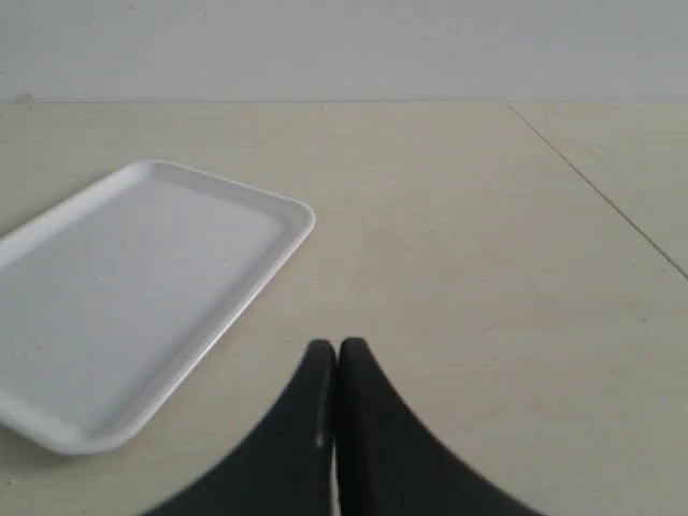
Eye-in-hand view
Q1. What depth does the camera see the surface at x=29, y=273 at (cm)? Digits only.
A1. 37.4

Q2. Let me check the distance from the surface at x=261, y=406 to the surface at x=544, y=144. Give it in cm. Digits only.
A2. 45.4

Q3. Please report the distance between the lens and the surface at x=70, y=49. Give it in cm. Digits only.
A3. 58.0

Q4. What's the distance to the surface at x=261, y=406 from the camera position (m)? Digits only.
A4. 0.298

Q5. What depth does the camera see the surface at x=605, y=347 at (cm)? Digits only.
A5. 35.2

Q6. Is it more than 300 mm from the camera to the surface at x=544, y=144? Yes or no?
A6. Yes

